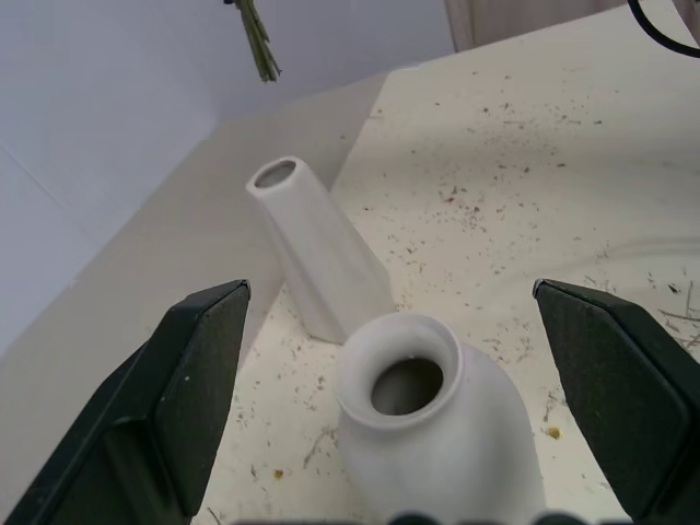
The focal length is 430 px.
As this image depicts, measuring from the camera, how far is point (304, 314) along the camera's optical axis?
32.5 centimetres

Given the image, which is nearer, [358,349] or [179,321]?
[179,321]

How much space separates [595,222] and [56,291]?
660mm

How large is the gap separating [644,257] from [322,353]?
239 mm

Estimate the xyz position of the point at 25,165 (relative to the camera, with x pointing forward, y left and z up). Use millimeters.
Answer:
(584, 443, 136)

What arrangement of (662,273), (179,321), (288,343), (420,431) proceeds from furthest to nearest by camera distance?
(288,343), (662,273), (420,431), (179,321)

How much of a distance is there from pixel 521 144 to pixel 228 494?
0.406 meters

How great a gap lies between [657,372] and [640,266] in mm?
271

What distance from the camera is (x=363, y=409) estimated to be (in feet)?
0.459

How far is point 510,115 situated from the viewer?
1.598 feet

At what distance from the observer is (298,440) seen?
29.0cm

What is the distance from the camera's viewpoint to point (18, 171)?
1.886ft

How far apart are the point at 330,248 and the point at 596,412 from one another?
8.47 inches

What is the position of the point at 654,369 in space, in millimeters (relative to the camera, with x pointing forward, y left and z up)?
(65, -46, -16)

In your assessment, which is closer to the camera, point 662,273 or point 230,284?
point 230,284

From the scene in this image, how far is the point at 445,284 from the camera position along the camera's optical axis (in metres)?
0.343

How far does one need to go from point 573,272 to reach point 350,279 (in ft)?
0.521

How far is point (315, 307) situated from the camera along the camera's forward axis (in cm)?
31.2

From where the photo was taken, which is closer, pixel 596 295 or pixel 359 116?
pixel 596 295

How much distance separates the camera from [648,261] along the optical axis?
29.0 cm

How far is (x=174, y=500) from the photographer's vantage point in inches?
2.63

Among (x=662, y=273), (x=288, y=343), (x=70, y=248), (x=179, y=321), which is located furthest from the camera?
(x=70, y=248)

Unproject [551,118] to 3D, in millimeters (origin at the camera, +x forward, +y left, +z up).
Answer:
(452, -213, 154)
